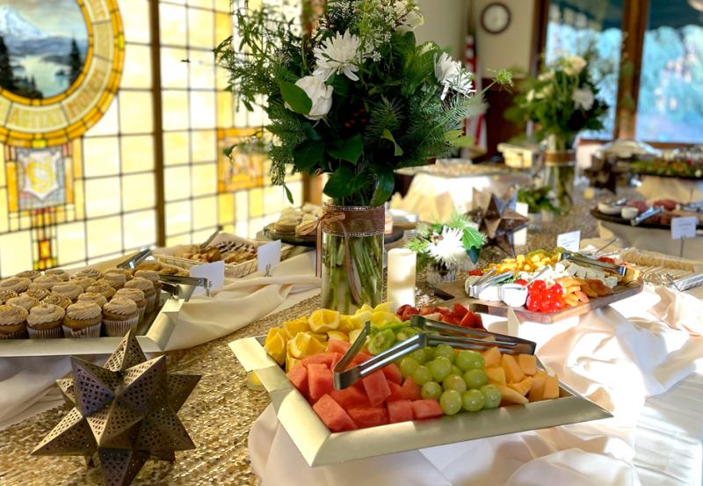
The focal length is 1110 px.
How far are the fruit platter at x=403, y=380 and the silver serving tray at x=403, y=431 from each other, in m? No need to be exact. Leave out the unit. -> 0.1
how long is the fruit platter at x=403, y=380
In m, please. No need to be exact. Leave out the unit. -> 0.4
How much length does the metal serving tongs at x=422, y=342 have, in m? No need to be exact. Leave out the unit. -> 0.2
Would a ruler show the metal serving tongs at x=422, y=342 as wider than 0.052 m? -> No
